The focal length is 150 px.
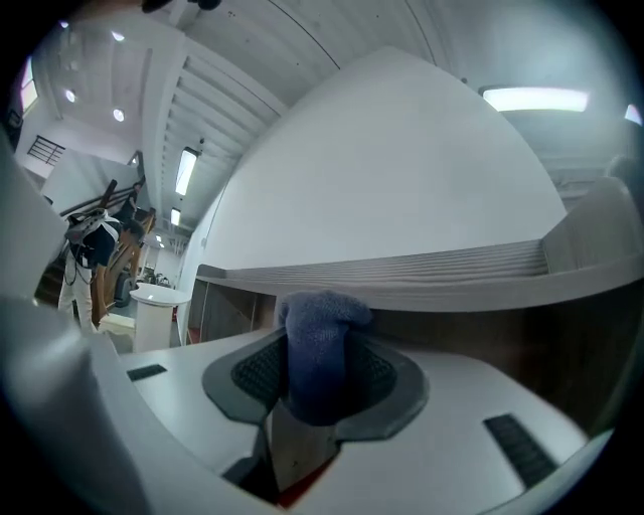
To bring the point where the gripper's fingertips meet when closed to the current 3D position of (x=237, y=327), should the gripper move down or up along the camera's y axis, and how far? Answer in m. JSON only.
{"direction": "down", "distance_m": 0.145}

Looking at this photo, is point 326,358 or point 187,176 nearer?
point 326,358

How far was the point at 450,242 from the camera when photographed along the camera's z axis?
0.16 m

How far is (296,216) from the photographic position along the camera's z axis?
1.299ft

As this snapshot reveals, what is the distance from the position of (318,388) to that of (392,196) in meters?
0.27

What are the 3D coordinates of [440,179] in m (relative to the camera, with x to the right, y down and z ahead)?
(0.186, -0.114, 0.185)

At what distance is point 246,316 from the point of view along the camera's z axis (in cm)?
37.4

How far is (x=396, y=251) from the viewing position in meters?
0.21

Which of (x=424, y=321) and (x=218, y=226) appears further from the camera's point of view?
(x=218, y=226)

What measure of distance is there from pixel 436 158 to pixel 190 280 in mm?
2156

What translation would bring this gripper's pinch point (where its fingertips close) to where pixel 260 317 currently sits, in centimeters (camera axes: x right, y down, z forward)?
(-15.2, 11.7, 26.2)

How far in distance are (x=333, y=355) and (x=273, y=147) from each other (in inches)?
41.88

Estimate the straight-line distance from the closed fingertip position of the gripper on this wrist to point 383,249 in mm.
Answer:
163

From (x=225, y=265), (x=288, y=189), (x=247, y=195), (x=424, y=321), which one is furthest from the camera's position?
(x=247, y=195)

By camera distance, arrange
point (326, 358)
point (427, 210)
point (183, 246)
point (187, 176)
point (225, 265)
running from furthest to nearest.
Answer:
point (183, 246)
point (187, 176)
point (225, 265)
point (427, 210)
point (326, 358)

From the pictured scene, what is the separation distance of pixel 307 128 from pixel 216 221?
1118mm

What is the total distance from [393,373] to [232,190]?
148.5 centimetres

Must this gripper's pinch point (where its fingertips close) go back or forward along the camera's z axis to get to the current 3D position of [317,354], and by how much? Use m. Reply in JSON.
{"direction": "back", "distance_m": 0.033}

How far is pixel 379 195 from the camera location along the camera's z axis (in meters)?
0.25

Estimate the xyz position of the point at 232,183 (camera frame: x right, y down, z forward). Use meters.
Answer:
(-0.850, -0.681, 1.290)

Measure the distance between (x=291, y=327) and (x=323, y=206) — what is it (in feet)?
0.98

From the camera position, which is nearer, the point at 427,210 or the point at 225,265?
the point at 427,210

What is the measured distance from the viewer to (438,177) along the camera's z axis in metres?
0.19

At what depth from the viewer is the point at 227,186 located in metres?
1.46

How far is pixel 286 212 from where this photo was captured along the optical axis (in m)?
0.44

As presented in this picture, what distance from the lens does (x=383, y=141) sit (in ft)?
0.91

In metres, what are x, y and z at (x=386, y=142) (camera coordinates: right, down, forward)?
(0.145, -0.241, 0.271)
